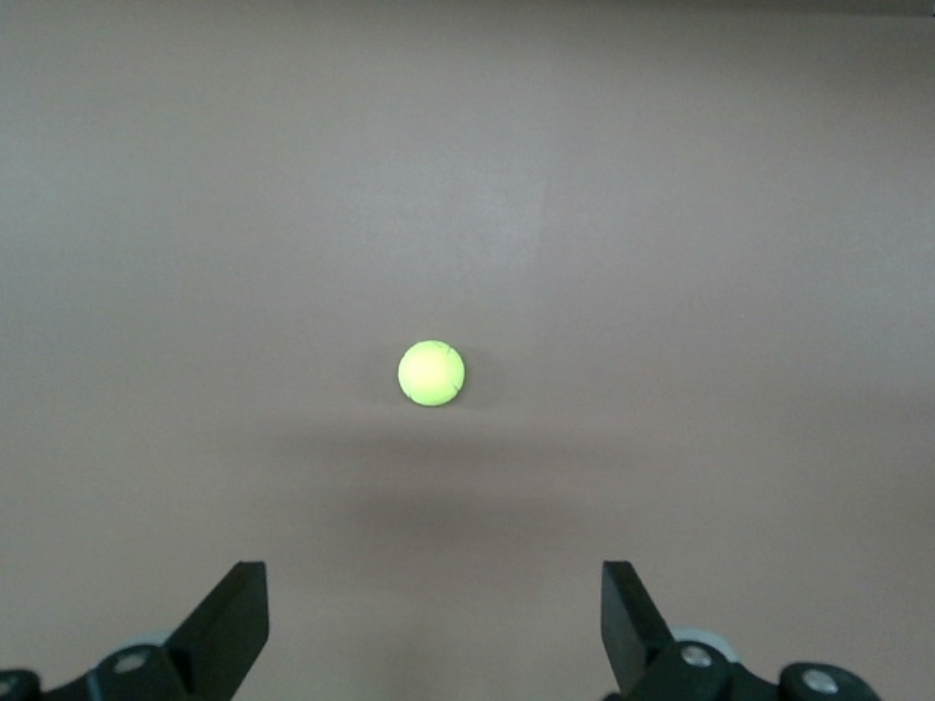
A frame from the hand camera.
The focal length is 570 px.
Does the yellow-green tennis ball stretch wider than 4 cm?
yes

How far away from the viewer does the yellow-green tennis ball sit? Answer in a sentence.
The estimated depth of the yellow-green tennis ball from the camera is 55.5 cm.

